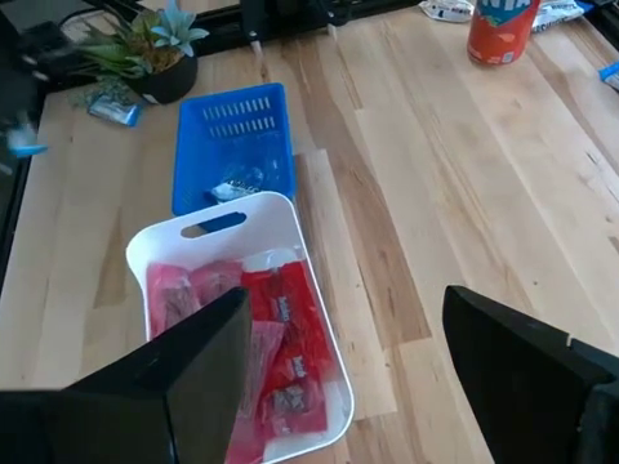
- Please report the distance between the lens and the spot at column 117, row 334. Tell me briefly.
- Roughly 38.5 cm.
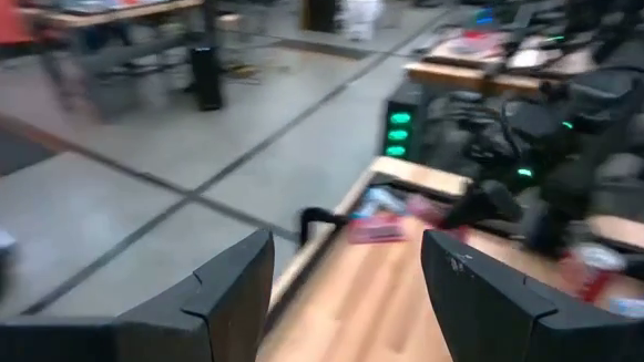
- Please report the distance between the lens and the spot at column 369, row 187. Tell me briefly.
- Roughly 82.1 cm.
